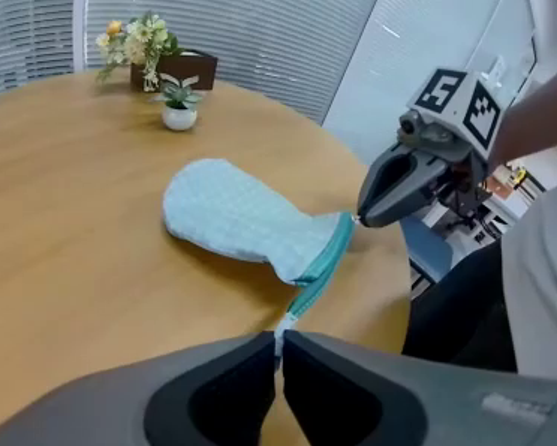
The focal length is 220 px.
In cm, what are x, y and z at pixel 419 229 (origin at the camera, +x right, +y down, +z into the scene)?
(73.1, 3.6, 105.3)

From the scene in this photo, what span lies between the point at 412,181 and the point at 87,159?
0.416 m

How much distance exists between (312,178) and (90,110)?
1.542 feet

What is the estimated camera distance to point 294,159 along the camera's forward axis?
0.438 m

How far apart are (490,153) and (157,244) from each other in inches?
13.98

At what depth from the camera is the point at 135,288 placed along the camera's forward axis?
179mm

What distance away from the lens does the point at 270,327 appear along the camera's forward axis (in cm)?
19.5

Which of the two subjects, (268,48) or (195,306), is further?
(268,48)

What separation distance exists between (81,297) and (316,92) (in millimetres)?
1199

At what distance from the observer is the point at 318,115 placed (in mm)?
1156

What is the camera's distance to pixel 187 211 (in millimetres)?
223

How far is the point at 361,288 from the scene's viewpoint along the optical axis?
26.1 cm

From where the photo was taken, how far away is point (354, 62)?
3.178 feet

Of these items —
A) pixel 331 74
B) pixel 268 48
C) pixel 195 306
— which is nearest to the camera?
pixel 195 306

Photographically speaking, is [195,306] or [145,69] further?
[145,69]

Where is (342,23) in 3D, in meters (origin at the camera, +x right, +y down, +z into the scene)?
(0.282, -0.900, 0.795)

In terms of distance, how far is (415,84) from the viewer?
1.236m

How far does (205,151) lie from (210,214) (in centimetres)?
18.4

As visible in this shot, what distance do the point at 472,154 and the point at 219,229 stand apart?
10.10 inches

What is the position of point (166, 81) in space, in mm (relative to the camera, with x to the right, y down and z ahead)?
(-194, -245, 331)

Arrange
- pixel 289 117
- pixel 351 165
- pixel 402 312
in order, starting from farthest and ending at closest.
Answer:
pixel 289 117 > pixel 351 165 > pixel 402 312

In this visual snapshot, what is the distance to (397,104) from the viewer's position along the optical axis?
1.310m

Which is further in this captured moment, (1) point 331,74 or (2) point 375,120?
(2) point 375,120
